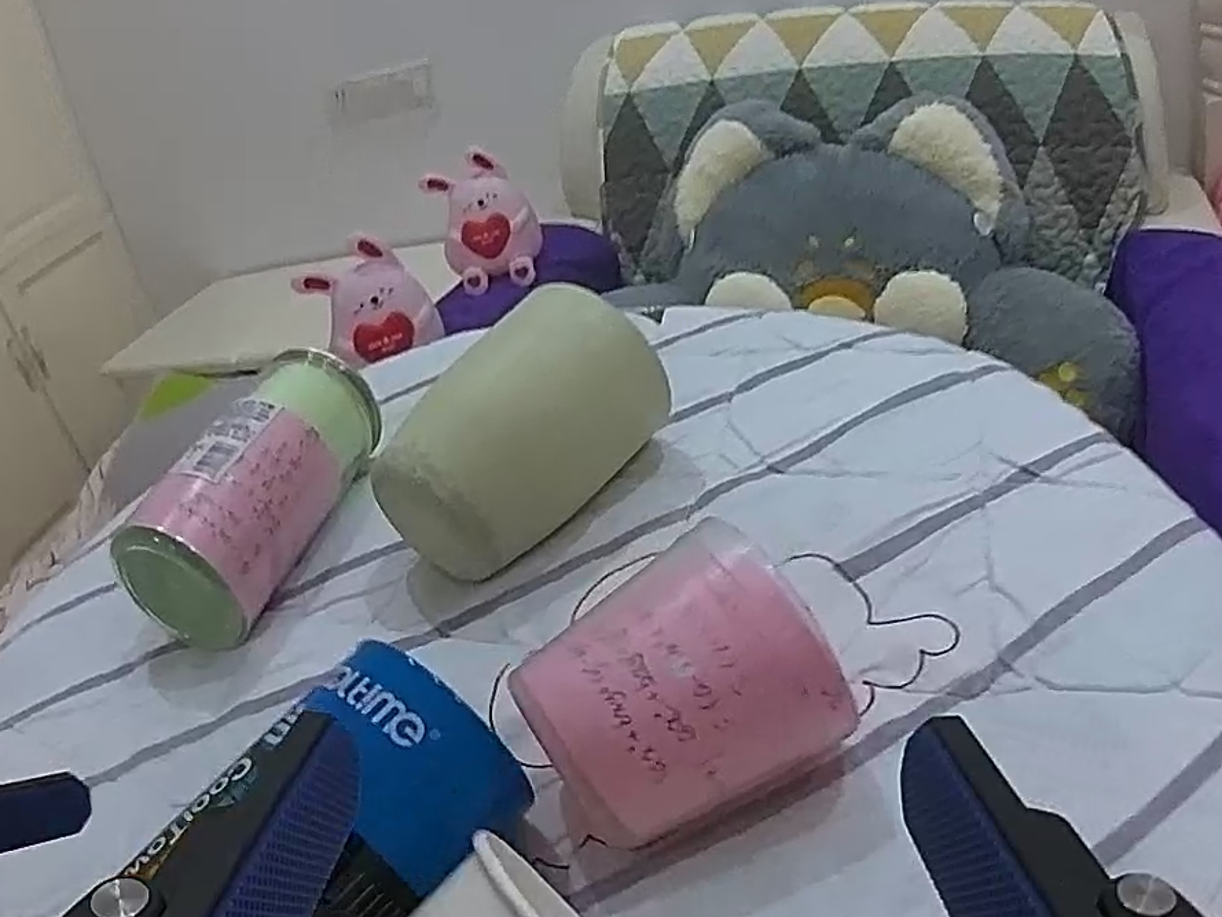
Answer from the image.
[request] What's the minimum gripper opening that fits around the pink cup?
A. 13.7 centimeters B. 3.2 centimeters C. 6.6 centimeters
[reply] C.
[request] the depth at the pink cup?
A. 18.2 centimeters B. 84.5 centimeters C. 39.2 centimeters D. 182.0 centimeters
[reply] A.
